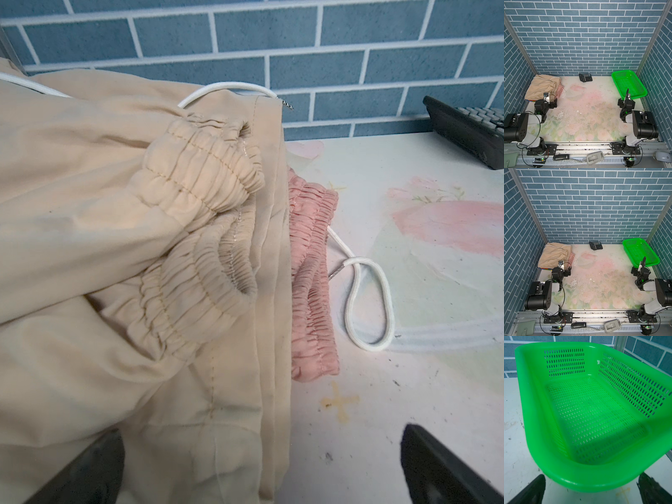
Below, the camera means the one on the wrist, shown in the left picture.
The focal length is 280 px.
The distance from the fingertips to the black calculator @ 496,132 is 402 mm.
